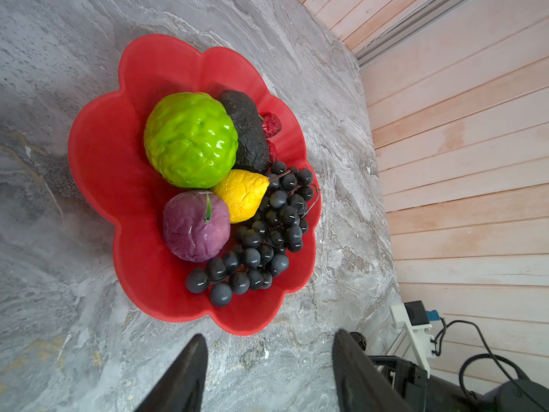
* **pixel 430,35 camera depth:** 62.5 cm
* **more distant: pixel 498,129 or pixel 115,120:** Pixel 498,129
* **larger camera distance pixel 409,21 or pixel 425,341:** Pixel 409,21
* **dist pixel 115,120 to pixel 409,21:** 77.0 cm
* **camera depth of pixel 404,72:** 66.9 cm
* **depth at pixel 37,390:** 13.6 cm
